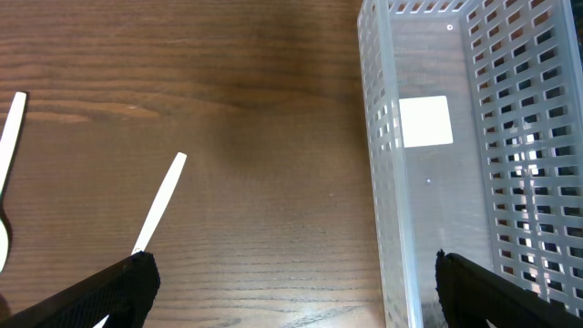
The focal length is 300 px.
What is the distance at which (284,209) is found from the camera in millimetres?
263

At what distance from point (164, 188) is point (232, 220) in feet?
0.22

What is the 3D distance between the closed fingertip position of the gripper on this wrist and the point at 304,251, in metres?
0.17

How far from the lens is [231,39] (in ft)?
0.90

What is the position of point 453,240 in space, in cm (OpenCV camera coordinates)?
(14.5, 6.9, 26.8)

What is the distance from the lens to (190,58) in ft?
0.89

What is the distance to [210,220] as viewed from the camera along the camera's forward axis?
10.20 inches

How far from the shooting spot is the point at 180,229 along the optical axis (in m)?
0.26

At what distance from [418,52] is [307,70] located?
0.11 meters

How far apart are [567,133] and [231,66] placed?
26.2cm

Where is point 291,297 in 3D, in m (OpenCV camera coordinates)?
(-0.002, 0.115, 0.257)

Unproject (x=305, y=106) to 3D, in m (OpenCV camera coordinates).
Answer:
(0.011, -0.054, 0.273)

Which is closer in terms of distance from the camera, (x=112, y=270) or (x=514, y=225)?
(x=112, y=270)

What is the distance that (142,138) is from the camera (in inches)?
10.34

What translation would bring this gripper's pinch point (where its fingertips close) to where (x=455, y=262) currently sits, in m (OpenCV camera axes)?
(0.048, -0.005, -0.010)

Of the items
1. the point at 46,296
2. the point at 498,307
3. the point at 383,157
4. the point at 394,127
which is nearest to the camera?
the point at 498,307

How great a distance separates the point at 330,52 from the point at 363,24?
0.122 ft

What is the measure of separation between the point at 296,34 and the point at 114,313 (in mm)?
264

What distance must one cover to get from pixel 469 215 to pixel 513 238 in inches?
1.44

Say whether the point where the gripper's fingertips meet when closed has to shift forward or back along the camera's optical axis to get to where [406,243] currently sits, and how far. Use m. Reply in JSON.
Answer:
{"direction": "forward", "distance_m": 0.083}

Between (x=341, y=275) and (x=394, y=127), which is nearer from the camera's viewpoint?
(x=394, y=127)

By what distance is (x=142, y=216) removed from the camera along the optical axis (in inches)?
10.09

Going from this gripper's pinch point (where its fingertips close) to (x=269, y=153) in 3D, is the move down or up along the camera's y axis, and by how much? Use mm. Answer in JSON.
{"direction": "up", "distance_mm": 44}

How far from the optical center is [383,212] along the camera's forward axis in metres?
0.24

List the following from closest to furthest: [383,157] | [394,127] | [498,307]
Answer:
[498,307]
[394,127]
[383,157]

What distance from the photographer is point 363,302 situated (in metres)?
0.26

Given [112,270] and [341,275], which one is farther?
[341,275]
